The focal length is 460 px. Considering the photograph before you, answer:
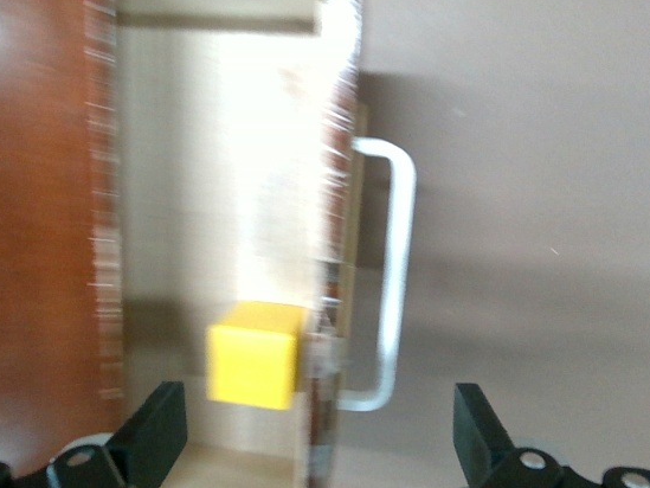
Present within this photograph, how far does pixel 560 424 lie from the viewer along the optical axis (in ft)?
1.340

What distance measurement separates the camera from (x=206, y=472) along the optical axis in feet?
1.088

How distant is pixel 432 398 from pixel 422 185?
199mm

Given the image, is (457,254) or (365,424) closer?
(457,254)

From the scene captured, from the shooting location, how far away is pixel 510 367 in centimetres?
40.7

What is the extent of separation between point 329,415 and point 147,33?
248 mm

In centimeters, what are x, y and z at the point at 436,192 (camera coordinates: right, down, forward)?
(9.4, -4.4, 38.6)

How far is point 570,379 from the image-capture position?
0.398 meters

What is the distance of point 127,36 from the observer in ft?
0.819

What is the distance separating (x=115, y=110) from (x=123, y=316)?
0.433ft

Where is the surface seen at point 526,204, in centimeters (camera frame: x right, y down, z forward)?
(16.5, -3.3, 37.4)

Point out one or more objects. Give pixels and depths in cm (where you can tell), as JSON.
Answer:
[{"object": "handle", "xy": [394, 258]}, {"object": "drawer", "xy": [213, 175], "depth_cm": 29.7}, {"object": "block", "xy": [253, 355], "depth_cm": 27.2}]

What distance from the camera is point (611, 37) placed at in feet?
1.098

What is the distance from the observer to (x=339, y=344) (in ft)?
0.894

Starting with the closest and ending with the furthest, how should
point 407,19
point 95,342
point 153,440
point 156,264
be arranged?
point 153,440, point 95,342, point 156,264, point 407,19

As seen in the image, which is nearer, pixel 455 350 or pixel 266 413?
pixel 266 413

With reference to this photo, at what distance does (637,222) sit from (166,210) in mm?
357

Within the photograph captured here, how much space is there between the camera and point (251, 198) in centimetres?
29.6
